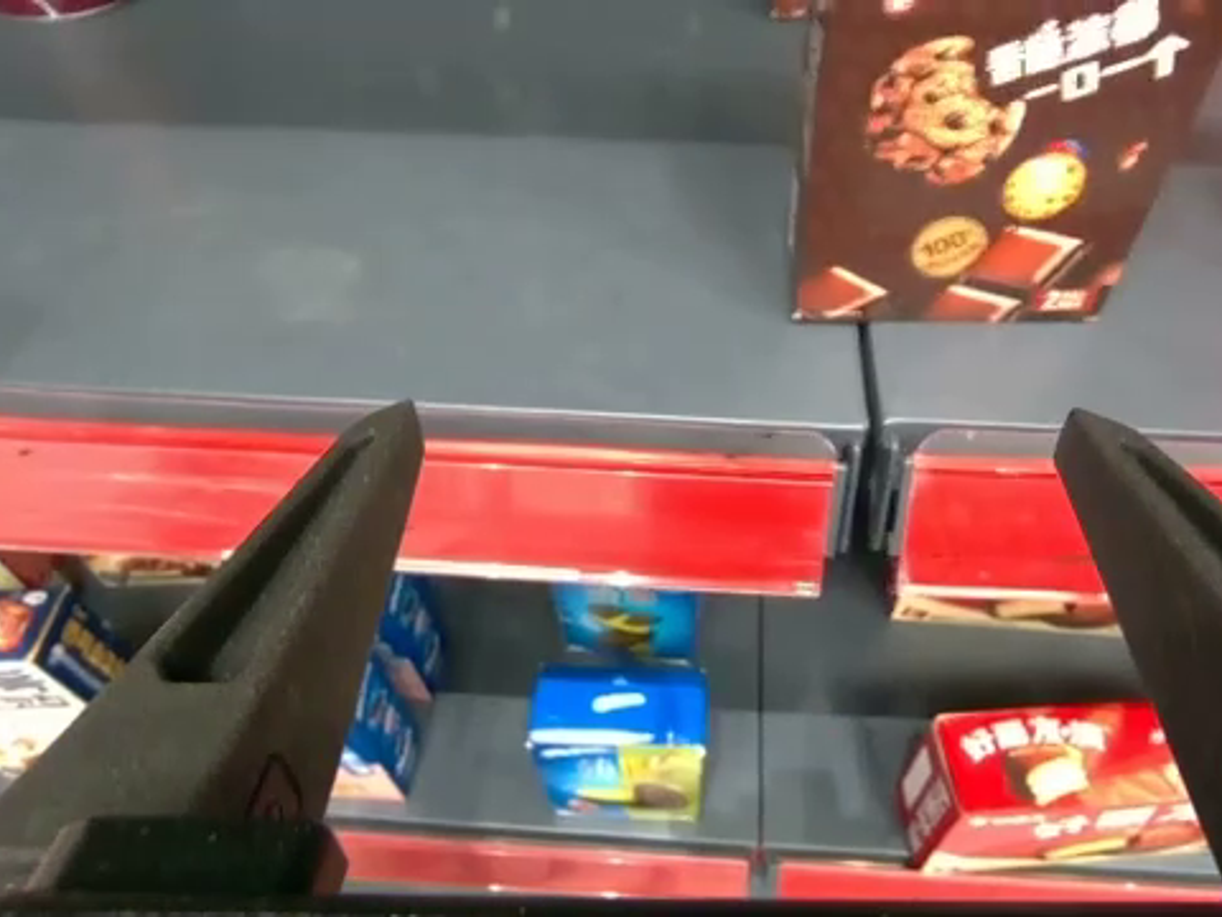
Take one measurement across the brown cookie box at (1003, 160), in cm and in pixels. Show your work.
Actual span ≈ 9.0 cm
Edges: (803, 160), (1169, 160)
Apparent span = 1169 - 803 = 366 px
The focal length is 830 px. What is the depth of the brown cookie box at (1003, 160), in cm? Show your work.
Depth = focal length × actual span / apparent span = 830 × 9.0 / 366 = 20.4 cm
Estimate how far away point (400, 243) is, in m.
0.271
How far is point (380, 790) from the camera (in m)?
0.537
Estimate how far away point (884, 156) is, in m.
0.203
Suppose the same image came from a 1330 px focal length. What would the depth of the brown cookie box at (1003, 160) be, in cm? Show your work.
Depth = focal length × actual span / apparent span = 1330 × 9.0 / 366 = 32.7 cm
